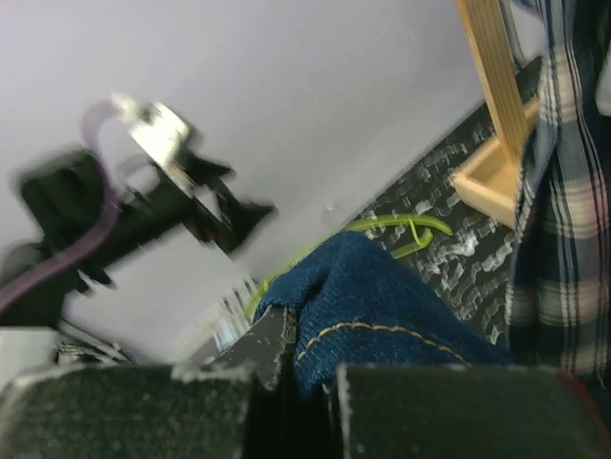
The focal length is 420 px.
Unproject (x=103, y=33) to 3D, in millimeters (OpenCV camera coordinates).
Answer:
(-286, -277, 587)

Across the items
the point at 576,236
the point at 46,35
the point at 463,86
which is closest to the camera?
the point at 576,236

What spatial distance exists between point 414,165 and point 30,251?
2.200 feet

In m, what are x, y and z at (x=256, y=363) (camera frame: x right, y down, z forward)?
(-0.009, 0.025, 0.078)

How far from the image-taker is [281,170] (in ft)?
2.622

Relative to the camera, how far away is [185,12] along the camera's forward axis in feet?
2.016

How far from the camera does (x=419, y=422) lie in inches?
1.35

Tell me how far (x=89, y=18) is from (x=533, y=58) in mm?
805

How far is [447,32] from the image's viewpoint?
2.628ft

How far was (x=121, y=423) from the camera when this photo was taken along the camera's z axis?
31 mm

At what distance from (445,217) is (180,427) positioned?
0.723m

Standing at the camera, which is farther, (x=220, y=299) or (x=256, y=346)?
(x=220, y=299)

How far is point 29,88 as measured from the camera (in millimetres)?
583

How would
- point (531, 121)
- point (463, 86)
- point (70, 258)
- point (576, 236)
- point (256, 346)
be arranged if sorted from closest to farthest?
point (256, 346) < point (576, 236) < point (70, 258) < point (531, 121) < point (463, 86)

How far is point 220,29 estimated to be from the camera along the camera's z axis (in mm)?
644

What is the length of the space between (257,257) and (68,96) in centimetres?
44.2

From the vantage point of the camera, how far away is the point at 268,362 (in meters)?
0.078

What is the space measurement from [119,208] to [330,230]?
0.519m

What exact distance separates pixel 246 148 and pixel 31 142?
0.332m

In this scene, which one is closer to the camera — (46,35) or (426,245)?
(46,35)

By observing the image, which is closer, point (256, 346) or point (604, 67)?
point (256, 346)

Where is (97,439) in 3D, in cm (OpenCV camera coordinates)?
(-1.6, 1.6, 3.1)

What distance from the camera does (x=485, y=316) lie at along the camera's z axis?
566mm
